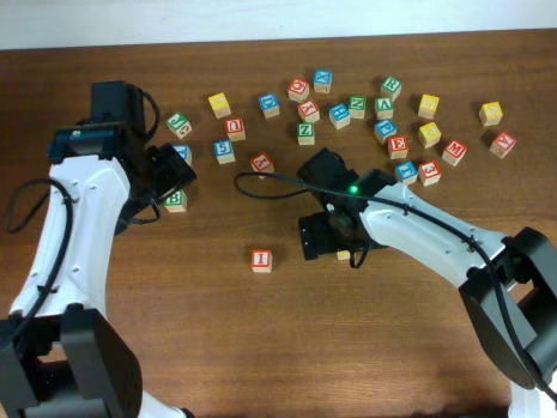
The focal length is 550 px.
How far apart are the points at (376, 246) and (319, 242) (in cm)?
8.8
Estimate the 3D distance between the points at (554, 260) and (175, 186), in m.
0.493
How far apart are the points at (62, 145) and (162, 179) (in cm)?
19.6
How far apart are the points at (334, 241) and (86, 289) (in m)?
0.415
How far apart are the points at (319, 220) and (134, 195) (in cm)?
26.6
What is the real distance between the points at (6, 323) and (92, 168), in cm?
16.9
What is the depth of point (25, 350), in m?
0.468
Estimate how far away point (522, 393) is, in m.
0.593
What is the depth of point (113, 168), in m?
0.543
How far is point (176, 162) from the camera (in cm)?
77.5
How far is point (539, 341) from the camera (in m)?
0.489
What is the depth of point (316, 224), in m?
0.818
